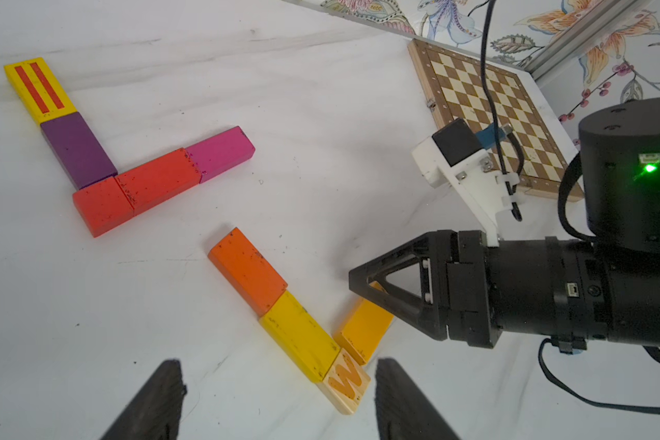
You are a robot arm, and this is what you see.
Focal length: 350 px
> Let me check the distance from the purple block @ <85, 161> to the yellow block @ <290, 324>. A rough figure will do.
My estimate is 0.19m.
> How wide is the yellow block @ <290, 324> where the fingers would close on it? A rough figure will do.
0.03m or so.
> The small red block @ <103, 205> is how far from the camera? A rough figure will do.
I'd say 0.25m.
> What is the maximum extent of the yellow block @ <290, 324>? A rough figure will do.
It measures roughly 0.06m.
